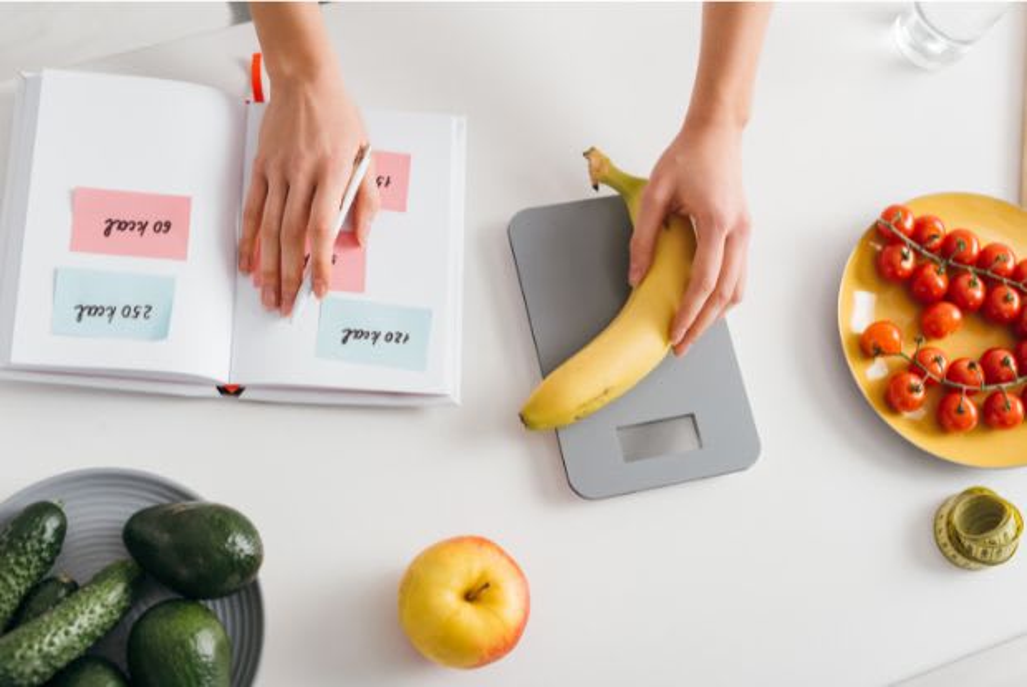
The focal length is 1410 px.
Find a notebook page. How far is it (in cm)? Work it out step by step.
Position in the image: (375, 280)
Opposite edges: (318, 386), (458, 118)
Apparent span = √((458 − 318)² + (386 − 118)²) = 302 px
Actual span ≈ 20.1 cm
Distance from the camera = focal length × actual span / apparent span = 1410 × 20.1 / 302 = 93.8 cm
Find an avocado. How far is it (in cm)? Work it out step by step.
Position in the image: (196, 547)
Opposite edges: (123, 532), (260, 562)
Apparent span = √((260 − 123)² + (562 − 532)²) = 140 px
Actual span ≈ 8.1 cm
Distance from the camera = focal length × actual span / apparent span = 1410 × 8.1 / 140 = 81.6 cm
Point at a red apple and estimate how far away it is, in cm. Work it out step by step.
Position in the image: (464, 601)
Opposite edges: (456, 666), (472, 537)
Apparent span = √((472 − 456)² + (666 − 537)²) = 130 px
Actual span ≈ 8.0 cm
Distance from the camera = focal length × actual span / apparent span = 1410 × 8.0 / 130 = 86.8 cm
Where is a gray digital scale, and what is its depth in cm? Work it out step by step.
Position in the image: (661, 403)
Opposite edges: (535, 211), (694, 479)
Apparent span = √((694 − 535)² + (479 − 211)²) = 312 px
Actual span ≈ 21.4 cm
Distance from the camera = focal length × actual span / apparent span = 1410 × 21.4 / 312 = 96.7 cm
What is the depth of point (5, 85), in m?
0.956
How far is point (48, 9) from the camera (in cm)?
110.6
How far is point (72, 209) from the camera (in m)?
0.911
